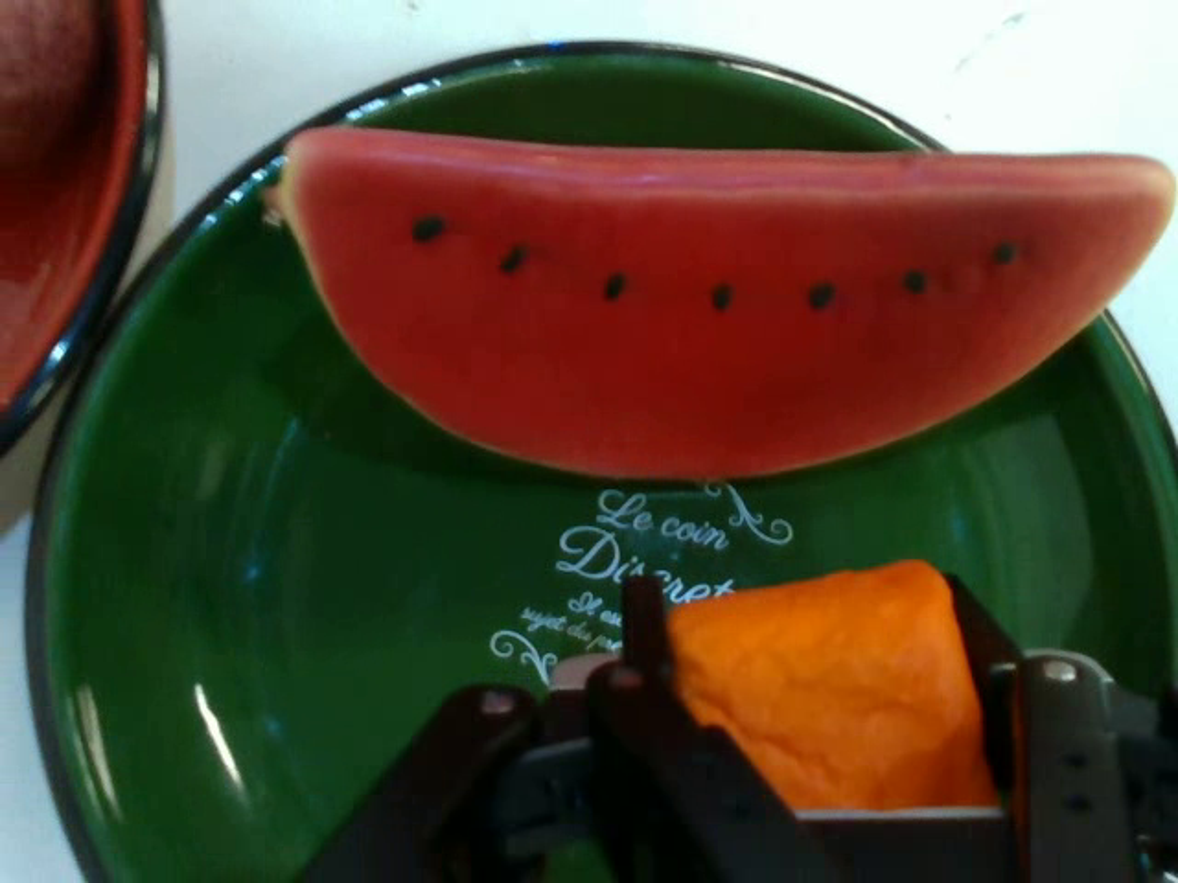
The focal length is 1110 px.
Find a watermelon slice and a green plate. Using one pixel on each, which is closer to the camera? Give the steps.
Watermelon slice: pixel (595, 311), depth ~ 19.2 cm
Green plate: pixel (277, 561), depth ~ 23.3 cm
Compare the depths: 19.2 < 23.3
Answer: watermelon slice
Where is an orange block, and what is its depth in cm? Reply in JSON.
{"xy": [836, 676], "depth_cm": 15.2}
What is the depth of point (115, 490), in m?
0.213
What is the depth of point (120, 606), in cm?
21.3
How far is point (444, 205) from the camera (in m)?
0.173
